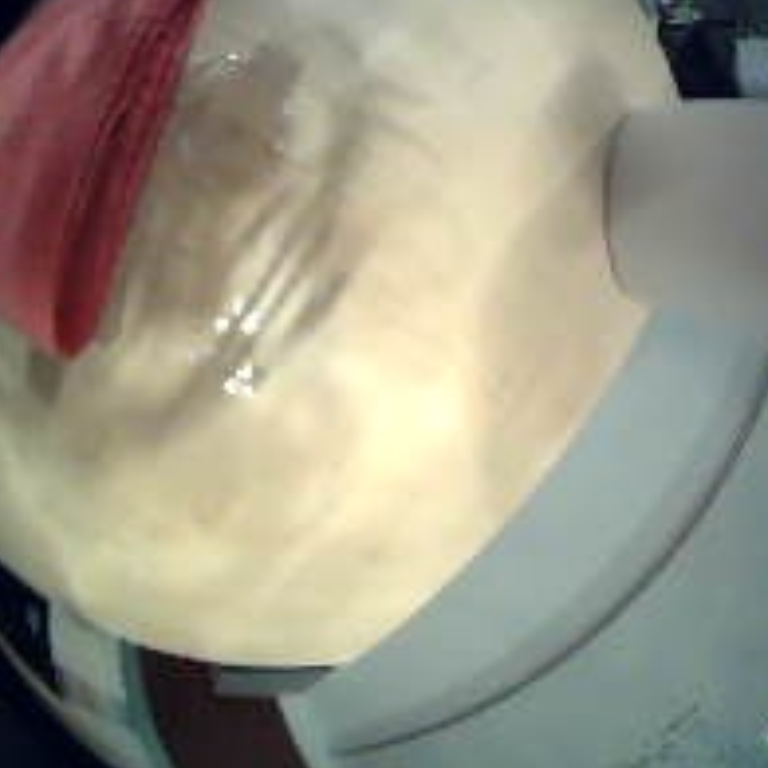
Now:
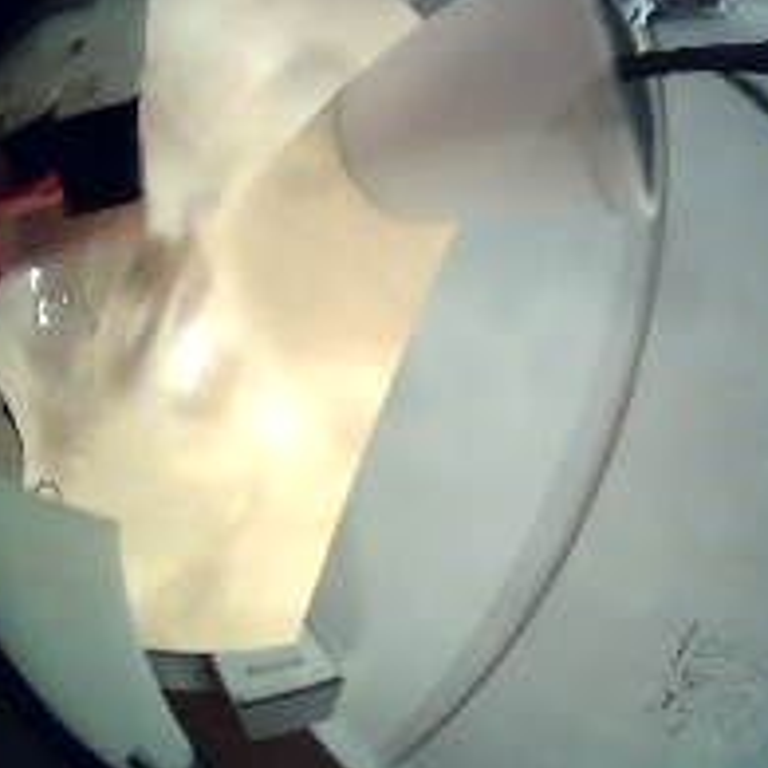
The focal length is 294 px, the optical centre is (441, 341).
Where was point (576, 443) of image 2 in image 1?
[648, 529]
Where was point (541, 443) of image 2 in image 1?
[614, 518]
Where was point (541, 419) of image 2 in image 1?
[621, 495]
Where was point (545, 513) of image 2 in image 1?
[593, 587]
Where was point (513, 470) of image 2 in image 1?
[577, 537]
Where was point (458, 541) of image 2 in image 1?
[494, 585]
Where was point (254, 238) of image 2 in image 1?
[505, 290]
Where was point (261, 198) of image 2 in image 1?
[527, 240]
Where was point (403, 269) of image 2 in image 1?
[607, 350]
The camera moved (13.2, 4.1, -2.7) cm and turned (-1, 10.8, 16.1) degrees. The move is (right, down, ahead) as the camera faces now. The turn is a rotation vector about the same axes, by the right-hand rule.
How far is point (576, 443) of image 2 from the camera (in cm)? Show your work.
Match in image 1: (648, 529)
Lens distortion: too large to triangulate
Depth: about 56.9 cm
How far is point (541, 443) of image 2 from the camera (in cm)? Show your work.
Match in image 1: (614, 518)
Lens distortion: too large to triangulate
Depth: about 61.2 cm
